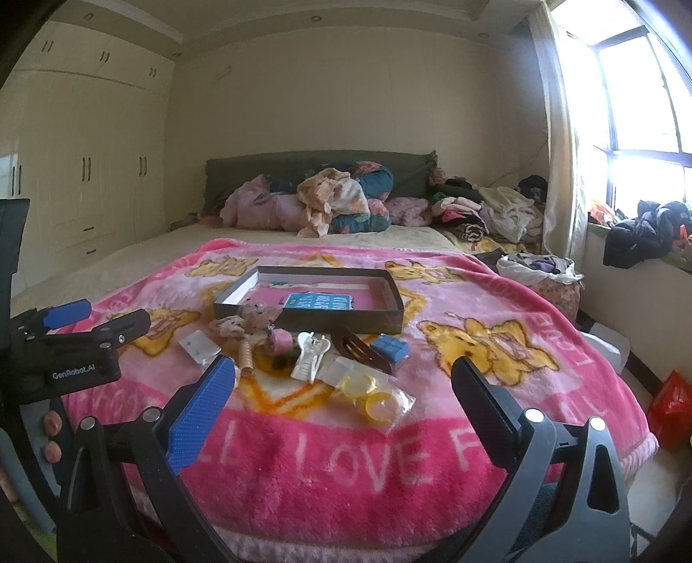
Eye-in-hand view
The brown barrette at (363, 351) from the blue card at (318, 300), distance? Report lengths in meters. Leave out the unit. 0.20
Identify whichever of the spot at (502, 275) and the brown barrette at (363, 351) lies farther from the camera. spot at (502, 275)
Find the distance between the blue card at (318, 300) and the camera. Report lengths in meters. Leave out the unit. 0.50
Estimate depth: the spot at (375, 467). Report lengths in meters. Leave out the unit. 0.19
